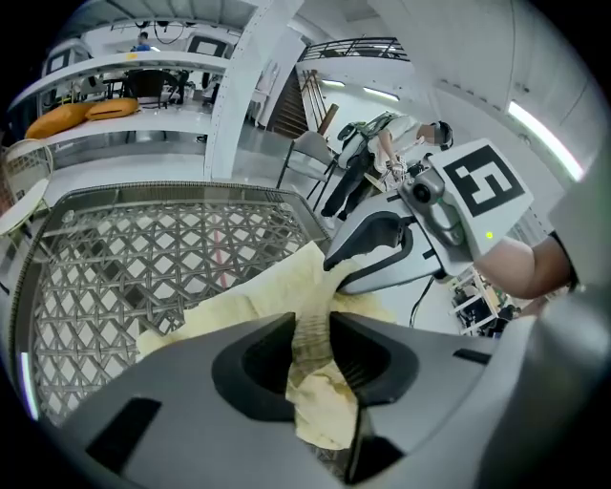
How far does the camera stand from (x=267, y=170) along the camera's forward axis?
1.742m

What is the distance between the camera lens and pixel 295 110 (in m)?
3.276

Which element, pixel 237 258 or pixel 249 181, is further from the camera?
pixel 249 181

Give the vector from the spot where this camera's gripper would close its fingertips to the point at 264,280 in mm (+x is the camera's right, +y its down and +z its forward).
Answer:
(-66, -4, 75)

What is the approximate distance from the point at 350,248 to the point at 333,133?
5004mm

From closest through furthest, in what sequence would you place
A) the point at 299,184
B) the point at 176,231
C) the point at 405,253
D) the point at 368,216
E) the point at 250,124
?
the point at 405,253
the point at 368,216
the point at 176,231
the point at 299,184
the point at 250,124

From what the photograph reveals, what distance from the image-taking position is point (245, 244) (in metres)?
0.237

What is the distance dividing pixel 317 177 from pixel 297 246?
1.336m

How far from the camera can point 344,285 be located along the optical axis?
0.130 metres

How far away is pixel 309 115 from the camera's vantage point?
11.599ft

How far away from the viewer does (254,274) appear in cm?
20.9

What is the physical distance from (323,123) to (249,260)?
4404mm

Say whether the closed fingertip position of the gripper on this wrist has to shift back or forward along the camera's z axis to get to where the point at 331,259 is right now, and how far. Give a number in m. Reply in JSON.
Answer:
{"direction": "forward", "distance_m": 0.038}

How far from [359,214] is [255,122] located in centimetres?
395.2

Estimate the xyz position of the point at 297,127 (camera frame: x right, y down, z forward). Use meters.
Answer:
(-0.306, -3.243, 3.375)

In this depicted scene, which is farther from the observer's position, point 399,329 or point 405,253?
point 405,253

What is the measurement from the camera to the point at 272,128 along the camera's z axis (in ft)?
9.196

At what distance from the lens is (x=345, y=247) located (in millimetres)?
146

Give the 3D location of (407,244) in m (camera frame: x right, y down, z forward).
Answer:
(0.088, 0.001, 0.114)

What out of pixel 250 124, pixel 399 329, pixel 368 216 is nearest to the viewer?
pixel 399 329

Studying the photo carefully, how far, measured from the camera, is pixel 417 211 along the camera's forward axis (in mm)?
116

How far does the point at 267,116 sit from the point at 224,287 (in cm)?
380.3

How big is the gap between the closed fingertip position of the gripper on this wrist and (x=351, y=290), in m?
0.037

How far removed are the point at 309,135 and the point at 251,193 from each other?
1517 mm

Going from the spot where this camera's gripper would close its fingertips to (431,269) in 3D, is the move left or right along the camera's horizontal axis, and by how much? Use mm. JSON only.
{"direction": "right", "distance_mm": 96}

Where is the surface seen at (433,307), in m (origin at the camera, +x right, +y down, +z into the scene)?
(1.914, 0.969, 1.683)

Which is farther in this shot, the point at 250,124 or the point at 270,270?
the point at 250,124
